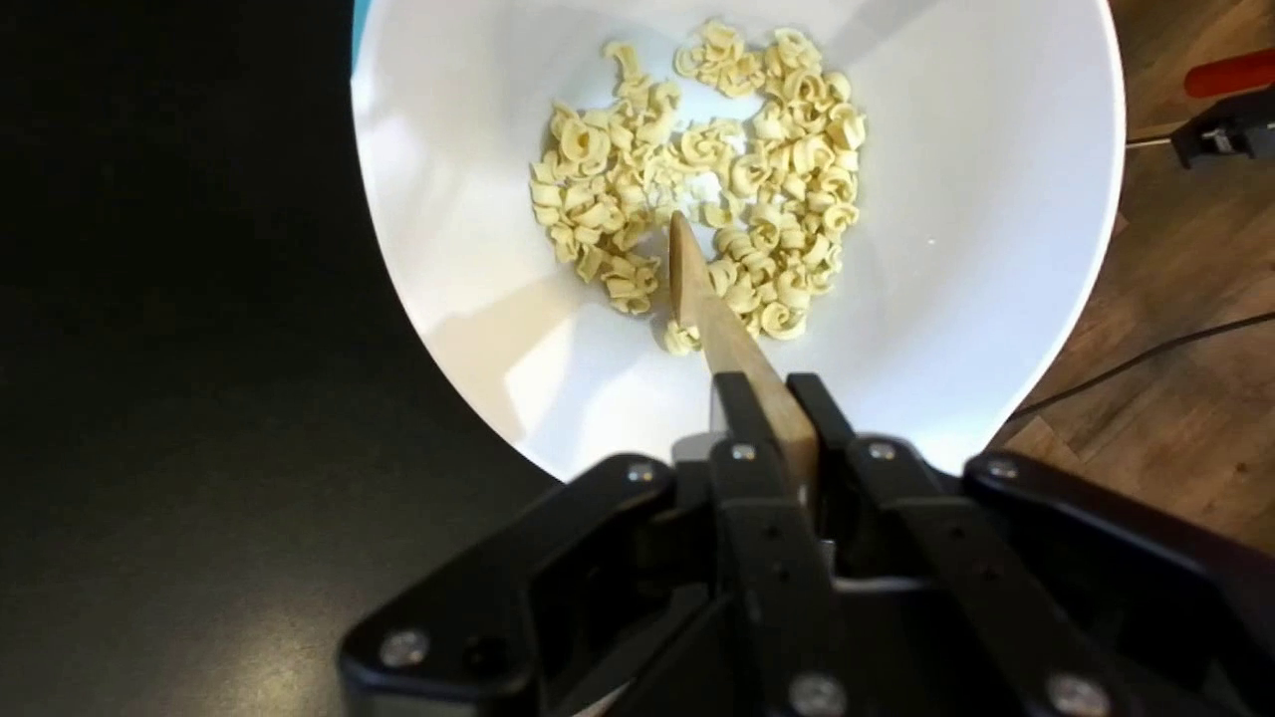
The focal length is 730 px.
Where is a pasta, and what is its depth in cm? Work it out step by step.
Location: (797, 198)
Opposite edges: (543, 143), (857, 196)
Apparent size = √((857 − 543)² + (196 − 143)²) = 318 px
Physical size ≈ 16.2 cm
Depth = focal length × physical size ÷ apparent size = 730 × 16.2 ÷ 318 = 37.2 cm
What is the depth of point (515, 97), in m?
0.338
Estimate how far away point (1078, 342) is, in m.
1.290
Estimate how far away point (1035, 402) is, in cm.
131.4
